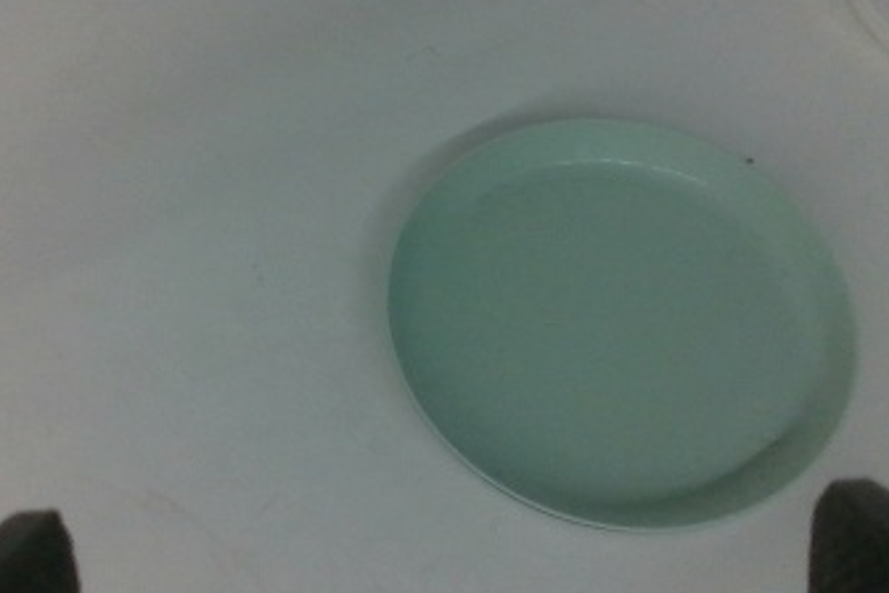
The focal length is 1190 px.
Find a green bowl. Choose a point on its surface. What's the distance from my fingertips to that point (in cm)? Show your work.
Where the fingertips would meet: pixel (468, 569), depth ~ 11.9 cm
Green bowl: pixel (620, 313), depth ~ 49.3 cm
Forward = object depth - fingertip depth = 49.3 - 11.9 = 37.4 cm
Right of the fingertips ~ 7.4 cm
Down from the fingertips ~ -1.5 cm
Distance = sqrt(forward**2 + right**2 + down**2) = sqrt(37.4**2 + 7.4**2 + (-1.5)**2) = 38.2 cm
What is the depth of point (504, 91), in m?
0.557
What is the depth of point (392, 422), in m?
0.468
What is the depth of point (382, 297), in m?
0.498
